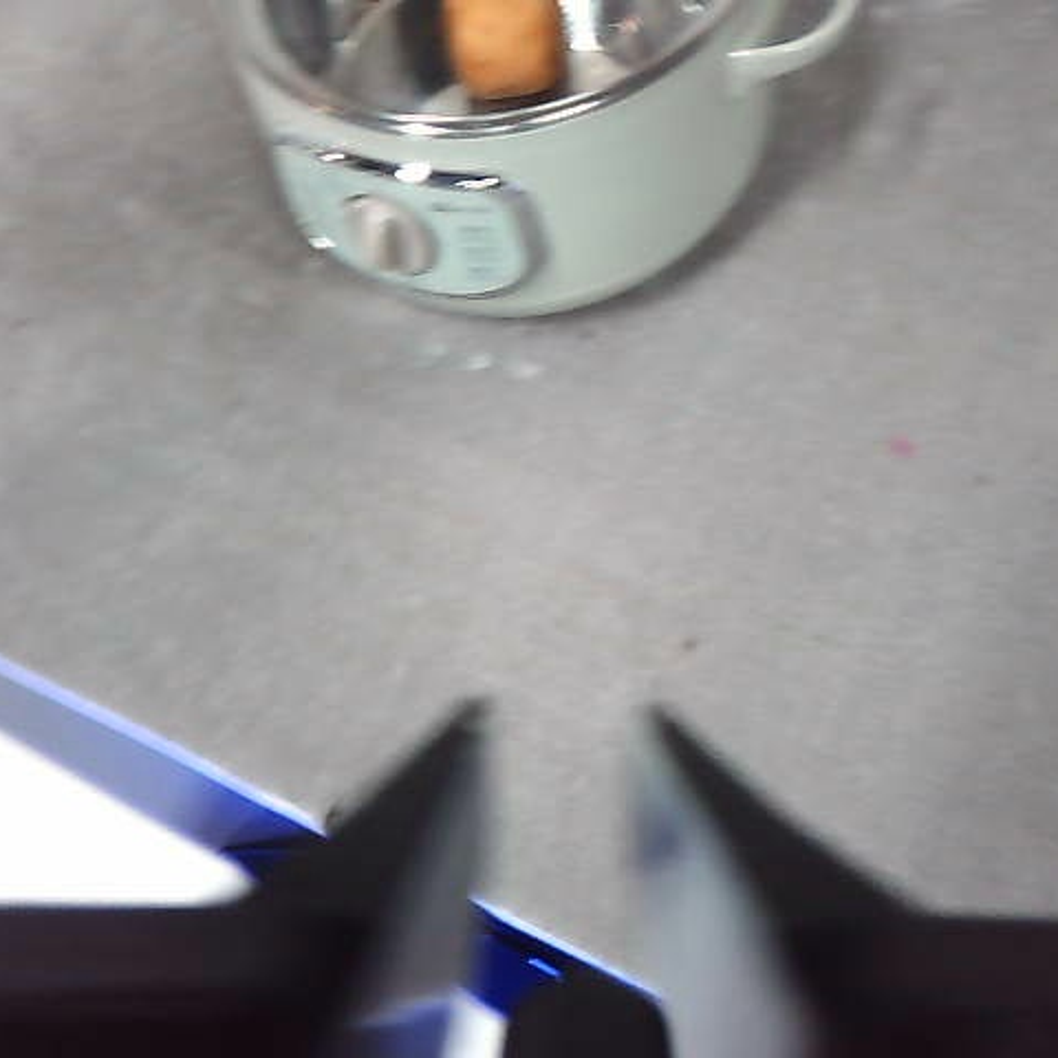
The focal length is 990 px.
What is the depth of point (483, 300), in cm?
45.4
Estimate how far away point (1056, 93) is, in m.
0.515
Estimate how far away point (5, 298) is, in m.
0.525
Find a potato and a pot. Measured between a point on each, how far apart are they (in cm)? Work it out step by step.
Potato: pixel (501, 40), depth: about 43.9 cm
Pot: pixel (514, 186), depth: about 38.8 cm
Difference in the image plane: about 8.2 cm
Depth difference = 43.9 - 38.8 = 5.1 cm
Total distance = sqrt(difference in the image plane^2 + depth difference^2) = sqrt(8.2^2 + 5.1^2) = 9.7 cm
